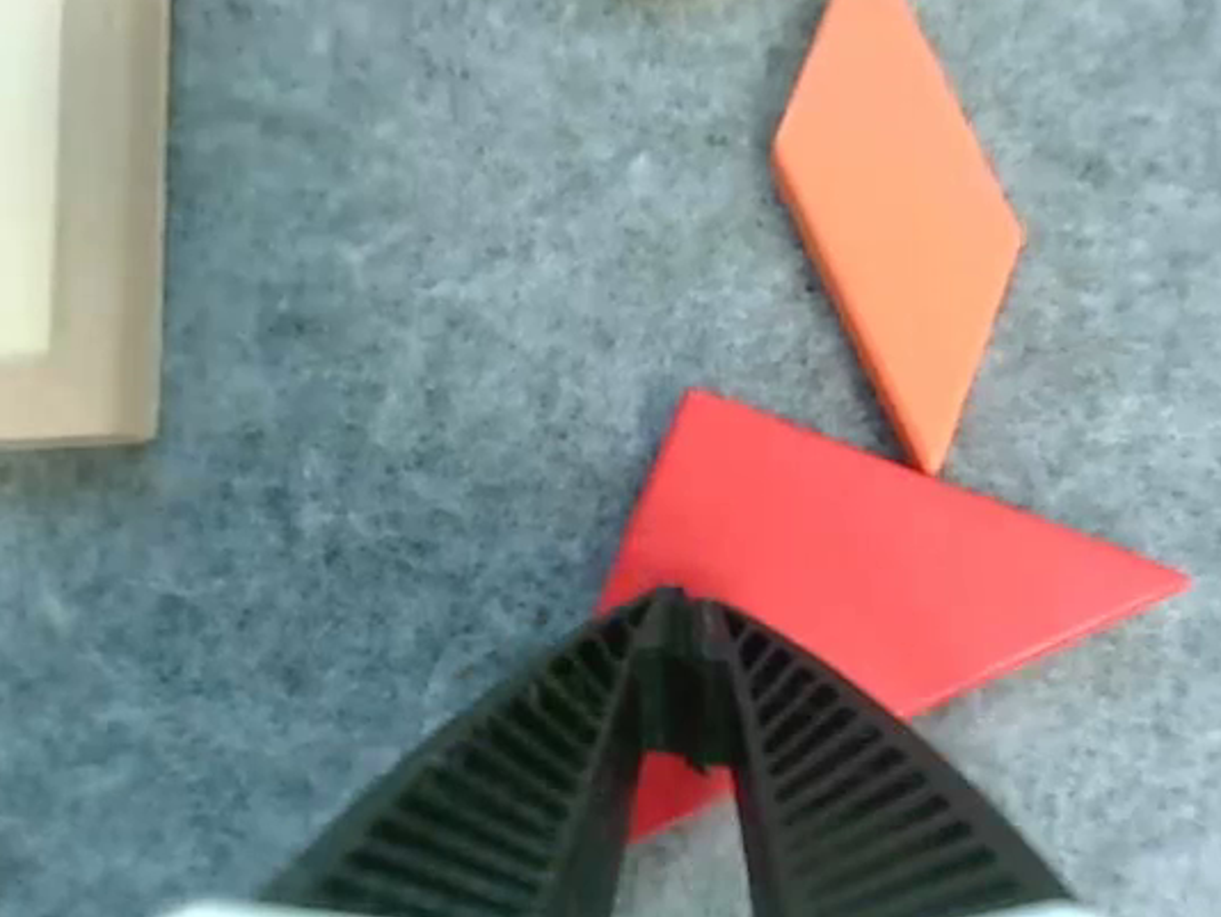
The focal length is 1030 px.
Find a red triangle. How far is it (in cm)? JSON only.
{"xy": [920, 584], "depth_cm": 12.8}
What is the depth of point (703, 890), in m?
0.13
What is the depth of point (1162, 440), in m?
0.14
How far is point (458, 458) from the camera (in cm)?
13.9
